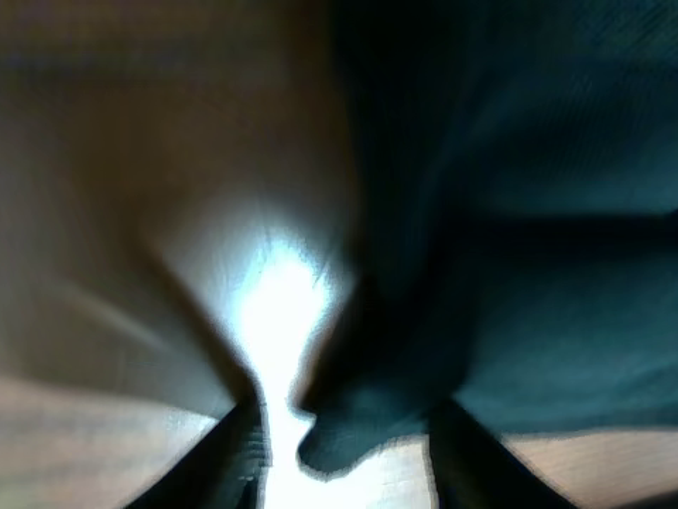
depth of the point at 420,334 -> Approximately 8.4 centimetres
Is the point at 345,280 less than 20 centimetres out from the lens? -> Yes
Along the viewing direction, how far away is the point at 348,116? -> Approximately 6.1 centimetres
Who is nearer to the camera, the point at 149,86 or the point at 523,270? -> The point at 149,86
